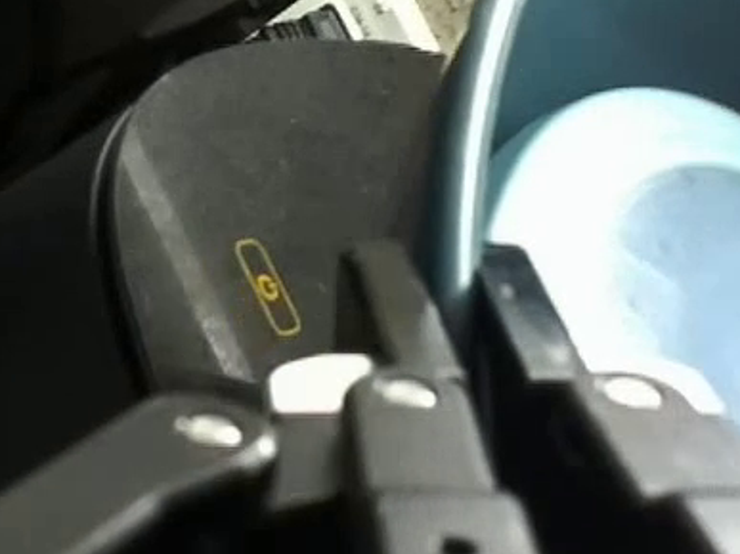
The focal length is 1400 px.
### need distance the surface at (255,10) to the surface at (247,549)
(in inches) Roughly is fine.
17 inches

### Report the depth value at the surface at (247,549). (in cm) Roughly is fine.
12 centimeters

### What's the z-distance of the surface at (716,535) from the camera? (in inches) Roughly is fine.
4 inches

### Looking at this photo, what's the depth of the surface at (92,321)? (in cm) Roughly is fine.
27 centimeters

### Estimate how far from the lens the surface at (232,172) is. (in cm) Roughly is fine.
31 centimeters

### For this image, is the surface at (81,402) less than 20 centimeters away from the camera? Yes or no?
No

